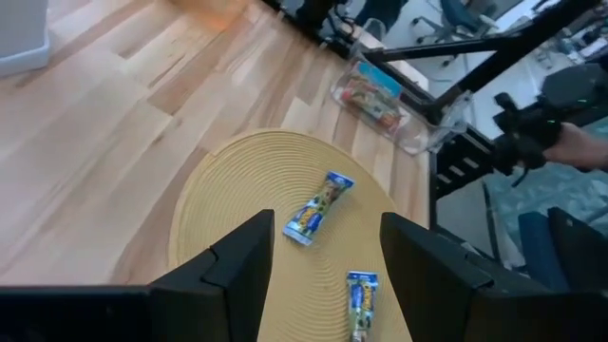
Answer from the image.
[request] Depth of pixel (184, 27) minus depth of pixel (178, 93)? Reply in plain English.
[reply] How much farther pixel (184, 27) is than pixel (178, 93) from the camera: 6.7 cm.
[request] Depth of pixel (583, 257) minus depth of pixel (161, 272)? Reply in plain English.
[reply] How much farther pixel (583, 257) is than pixel (161, 272) from the camera: 106.8 cm.
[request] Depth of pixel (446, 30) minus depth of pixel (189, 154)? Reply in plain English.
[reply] How much farther pixel (446, 30) is than pixel (189, 154) from the camera: 285.4 cm.
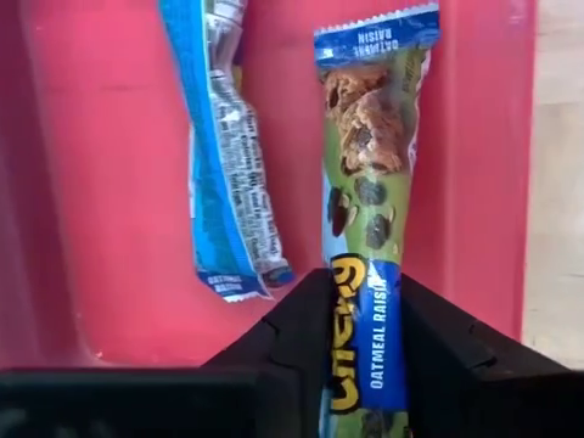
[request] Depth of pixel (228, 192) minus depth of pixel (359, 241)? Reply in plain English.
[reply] How much farther pixel (228, 192) is than pixel (359, 241) from the camera: 4.1 cm.
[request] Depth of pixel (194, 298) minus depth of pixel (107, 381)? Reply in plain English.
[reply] How much farther pixel (194, 298) is than pixel (107, 381) from the camera: 12.8 cm.
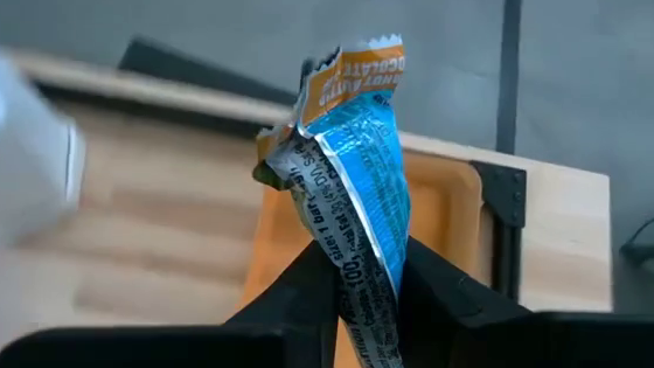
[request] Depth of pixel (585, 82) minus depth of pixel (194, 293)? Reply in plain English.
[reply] How much farther pixel (585, 82) is than pixel (194, 293) from the camera: 103.2 cm.
